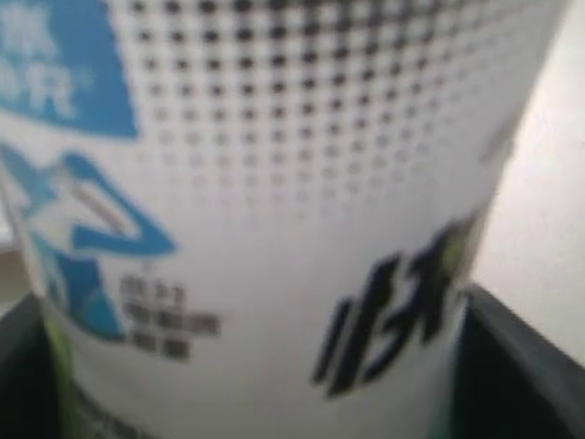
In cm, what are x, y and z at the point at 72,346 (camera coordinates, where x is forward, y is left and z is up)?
(7.5, 2.4, -1.4)

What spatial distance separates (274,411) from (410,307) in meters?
0.02

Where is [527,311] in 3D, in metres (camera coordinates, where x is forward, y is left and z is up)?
(0.184, -0.060, -0.023)

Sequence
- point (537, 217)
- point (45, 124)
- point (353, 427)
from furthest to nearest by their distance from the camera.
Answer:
1. point (537, 217)
2. point (353, 427)
3. point (45, 124)

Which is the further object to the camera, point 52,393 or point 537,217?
point 537,217

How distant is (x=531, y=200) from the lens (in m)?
0.22

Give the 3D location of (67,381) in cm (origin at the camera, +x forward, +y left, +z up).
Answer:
(8.2, 2.6, -1.9)

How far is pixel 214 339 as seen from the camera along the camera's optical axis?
6.6 cm

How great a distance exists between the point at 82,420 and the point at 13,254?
0.425 feet

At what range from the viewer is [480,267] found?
19.6cm

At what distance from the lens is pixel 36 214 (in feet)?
0.21

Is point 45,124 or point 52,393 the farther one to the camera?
point 52,393

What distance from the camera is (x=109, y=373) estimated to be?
0.07 m

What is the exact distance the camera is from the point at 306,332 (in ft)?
0.22

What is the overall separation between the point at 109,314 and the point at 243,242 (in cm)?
1.8

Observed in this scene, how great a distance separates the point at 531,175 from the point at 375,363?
0.555 feet

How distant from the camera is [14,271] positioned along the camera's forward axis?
19.0 cm

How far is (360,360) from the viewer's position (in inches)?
2.79

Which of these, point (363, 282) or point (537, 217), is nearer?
point (363, 282)

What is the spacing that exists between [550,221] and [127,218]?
175 mm

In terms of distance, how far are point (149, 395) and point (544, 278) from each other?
0.479 feet

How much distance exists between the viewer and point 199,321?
0.213 ft

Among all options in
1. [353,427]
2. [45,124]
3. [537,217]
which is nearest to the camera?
[45,124]
